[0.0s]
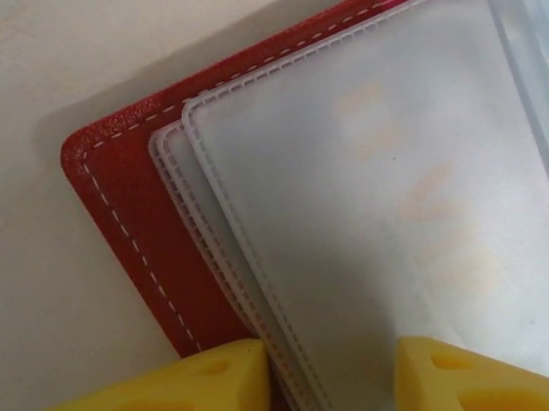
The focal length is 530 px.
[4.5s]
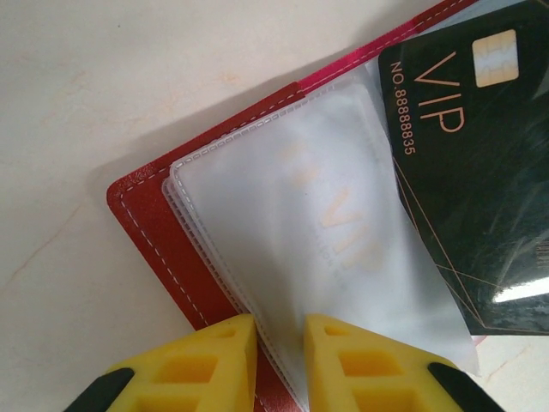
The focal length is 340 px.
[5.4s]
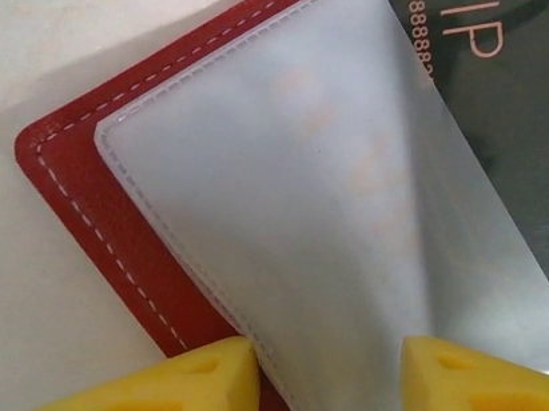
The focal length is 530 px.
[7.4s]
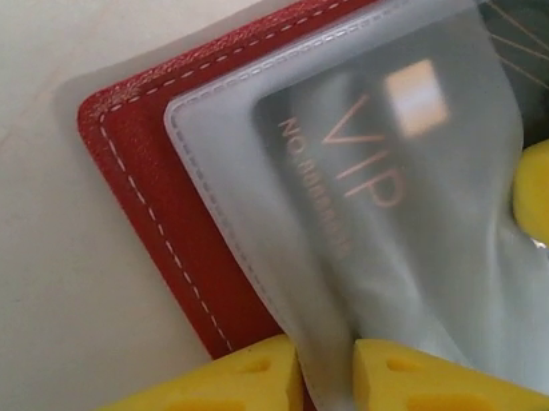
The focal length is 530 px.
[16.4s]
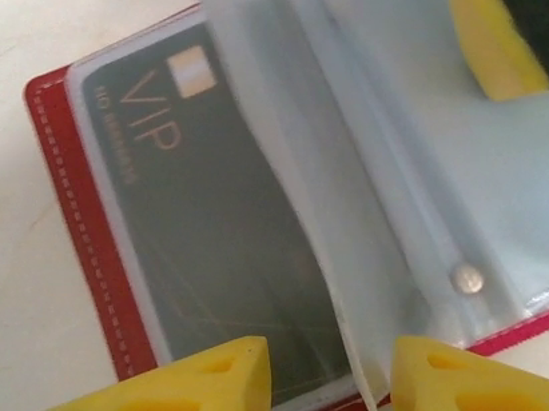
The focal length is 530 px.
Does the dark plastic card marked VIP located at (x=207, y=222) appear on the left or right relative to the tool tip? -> Left.
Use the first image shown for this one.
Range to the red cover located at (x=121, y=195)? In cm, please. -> Around 8.5 cm.
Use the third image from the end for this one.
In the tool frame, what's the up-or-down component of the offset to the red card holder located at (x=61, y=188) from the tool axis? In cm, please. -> Up: 3.2 cm.
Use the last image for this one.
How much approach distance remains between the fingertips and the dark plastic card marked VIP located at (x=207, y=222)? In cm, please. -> Around 3.9 cm.
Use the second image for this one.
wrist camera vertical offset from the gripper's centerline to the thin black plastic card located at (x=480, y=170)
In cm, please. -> Up: 4.2 cm.
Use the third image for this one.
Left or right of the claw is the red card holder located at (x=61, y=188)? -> Left.
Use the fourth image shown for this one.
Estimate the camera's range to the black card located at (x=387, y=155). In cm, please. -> Around 9.0 cm.
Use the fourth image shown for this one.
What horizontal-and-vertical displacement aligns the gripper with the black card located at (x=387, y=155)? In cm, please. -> Right: 1.0 cm, up: 3.5 cm.
